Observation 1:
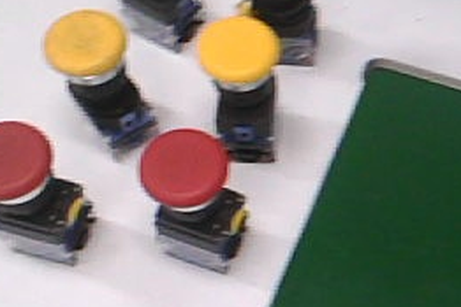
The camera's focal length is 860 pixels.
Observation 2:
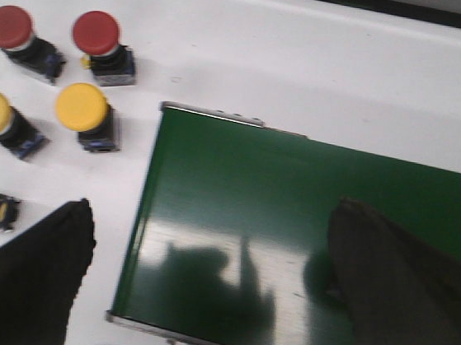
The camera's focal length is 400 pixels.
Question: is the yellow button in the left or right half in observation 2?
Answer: Left

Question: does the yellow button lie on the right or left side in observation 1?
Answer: Left

